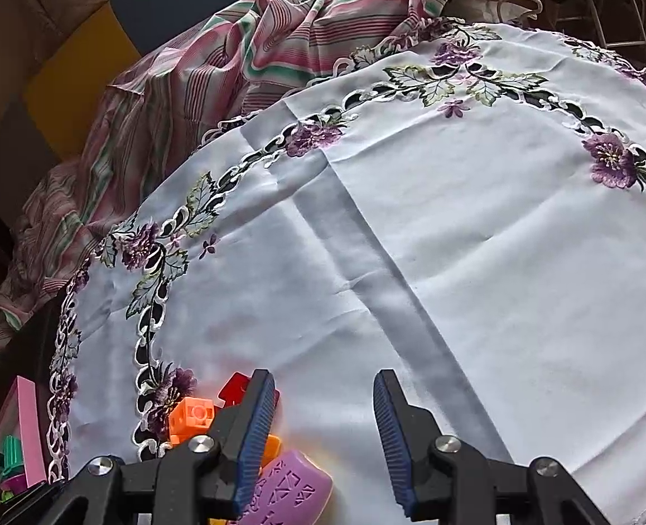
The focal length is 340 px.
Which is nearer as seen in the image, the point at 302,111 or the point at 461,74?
the point at 461,74

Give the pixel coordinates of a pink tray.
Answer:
[27,428]

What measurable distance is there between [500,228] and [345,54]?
32.6 centimetres

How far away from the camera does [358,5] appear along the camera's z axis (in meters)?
0.372

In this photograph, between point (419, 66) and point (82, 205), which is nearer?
point (419, 66)

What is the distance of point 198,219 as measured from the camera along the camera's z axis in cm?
34.7

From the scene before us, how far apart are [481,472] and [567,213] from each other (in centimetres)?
19.8

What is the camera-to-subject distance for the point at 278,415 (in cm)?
19.6

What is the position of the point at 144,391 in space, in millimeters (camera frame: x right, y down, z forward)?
(-152, 107, 247)

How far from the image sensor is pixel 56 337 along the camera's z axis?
0.364m

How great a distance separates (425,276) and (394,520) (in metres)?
0.144

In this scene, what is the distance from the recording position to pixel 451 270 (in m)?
0.203

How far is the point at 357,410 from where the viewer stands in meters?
0.179

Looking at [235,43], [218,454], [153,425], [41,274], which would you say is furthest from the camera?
[41,274]

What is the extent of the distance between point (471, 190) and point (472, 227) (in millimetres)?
34

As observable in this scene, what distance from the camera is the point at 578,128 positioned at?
0.218 meters

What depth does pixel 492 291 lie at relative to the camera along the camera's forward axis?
0.184 meters

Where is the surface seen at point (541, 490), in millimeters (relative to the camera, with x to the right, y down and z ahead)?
(50, 50, 53)
